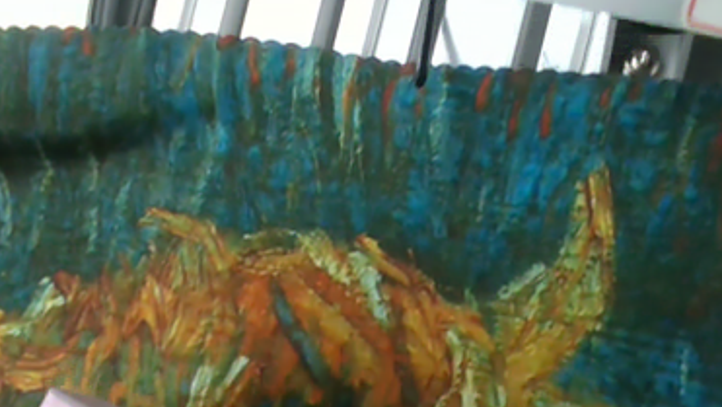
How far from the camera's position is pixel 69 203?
366 millimetres

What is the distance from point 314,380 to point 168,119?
0.12 meters

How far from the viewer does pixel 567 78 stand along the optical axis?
12.55 inches

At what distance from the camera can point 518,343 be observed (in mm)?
314

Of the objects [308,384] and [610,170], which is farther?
[308,384]

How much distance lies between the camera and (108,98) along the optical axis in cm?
34.7

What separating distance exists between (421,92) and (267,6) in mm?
74

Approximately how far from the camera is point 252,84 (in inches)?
13.75

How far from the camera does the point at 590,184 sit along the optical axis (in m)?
0.32

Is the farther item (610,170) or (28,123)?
(28,123)

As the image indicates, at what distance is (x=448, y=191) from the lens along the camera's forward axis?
329 millimetres

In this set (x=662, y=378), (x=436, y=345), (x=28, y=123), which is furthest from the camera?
(x=28, y=123)

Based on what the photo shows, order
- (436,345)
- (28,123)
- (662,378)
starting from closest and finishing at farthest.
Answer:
(662,378) → (436,345) → (28,123)

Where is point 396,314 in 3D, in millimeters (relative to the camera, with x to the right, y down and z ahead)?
(13, 42, 328)

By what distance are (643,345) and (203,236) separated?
17.2 centimetres

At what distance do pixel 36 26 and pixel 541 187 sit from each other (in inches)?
8.00

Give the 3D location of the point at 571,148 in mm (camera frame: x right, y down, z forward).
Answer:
(77, -20, 318)

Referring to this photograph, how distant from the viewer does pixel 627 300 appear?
0.30m

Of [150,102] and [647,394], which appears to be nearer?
[647,394]

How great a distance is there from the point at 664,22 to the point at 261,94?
22.8 cm

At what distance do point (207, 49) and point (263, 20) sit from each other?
26mm

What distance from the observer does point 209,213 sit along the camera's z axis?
1.154 ft

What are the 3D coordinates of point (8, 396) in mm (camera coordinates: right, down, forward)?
(-143, 78, 362)
